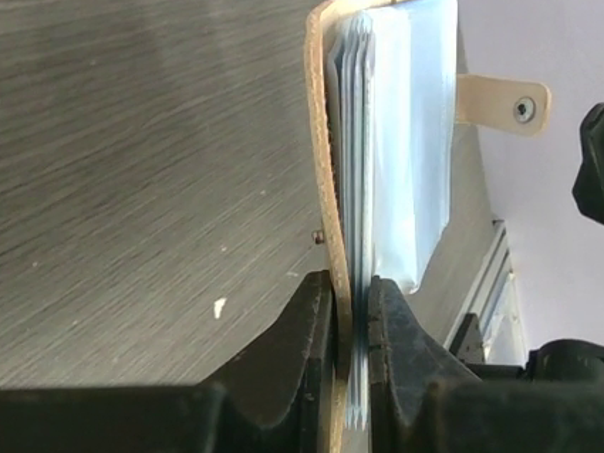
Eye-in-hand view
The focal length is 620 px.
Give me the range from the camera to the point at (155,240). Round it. ~0.26 m
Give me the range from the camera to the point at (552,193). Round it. ~0.74 m
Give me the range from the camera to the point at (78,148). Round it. ~0.23 m
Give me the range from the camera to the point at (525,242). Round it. ~0.79 m
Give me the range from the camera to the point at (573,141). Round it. ~0.70 m
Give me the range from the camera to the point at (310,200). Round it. ~0.37 m
